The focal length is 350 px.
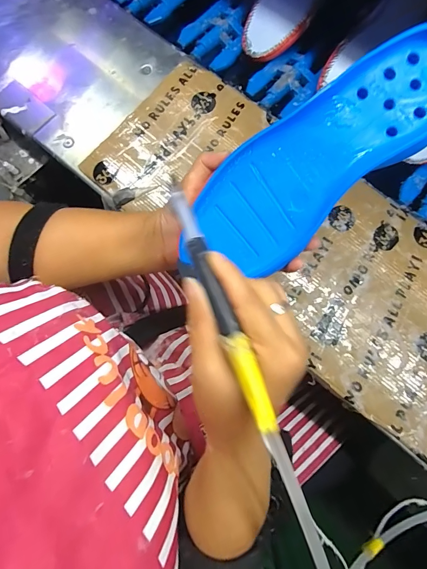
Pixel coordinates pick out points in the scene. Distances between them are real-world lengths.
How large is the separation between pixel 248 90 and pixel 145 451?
0.50 metres

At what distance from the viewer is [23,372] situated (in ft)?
0.65

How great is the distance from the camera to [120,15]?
0.49m

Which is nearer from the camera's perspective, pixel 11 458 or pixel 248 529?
pixel 11 458

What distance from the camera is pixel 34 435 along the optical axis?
0.19 metres

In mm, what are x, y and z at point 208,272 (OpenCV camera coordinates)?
(-2, -10, 220)

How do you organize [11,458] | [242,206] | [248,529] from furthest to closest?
[242,206]
[248,529]
[11,458]

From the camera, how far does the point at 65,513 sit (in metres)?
0.19

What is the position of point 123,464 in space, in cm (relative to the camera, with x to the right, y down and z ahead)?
(-5.0, 10.0, 21.9)

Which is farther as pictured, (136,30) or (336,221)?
(136,30)

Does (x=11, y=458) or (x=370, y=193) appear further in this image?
(x=370, y=193)

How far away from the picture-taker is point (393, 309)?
0.41 m

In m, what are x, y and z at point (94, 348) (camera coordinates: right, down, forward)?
(-0.077, 0.039, 0.241)

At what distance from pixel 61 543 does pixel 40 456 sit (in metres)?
0.04

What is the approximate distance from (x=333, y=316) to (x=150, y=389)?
235 millimetres

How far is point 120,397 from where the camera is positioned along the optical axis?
0.772ft

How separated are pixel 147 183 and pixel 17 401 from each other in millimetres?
324

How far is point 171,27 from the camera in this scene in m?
0.53

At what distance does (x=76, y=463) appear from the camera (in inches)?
7.91

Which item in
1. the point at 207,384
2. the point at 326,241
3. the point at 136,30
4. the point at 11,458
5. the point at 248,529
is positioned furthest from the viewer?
the point at 136,30

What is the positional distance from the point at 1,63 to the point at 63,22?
4.33 inches

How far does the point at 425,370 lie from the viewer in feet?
1.32

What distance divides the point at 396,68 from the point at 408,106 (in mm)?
31
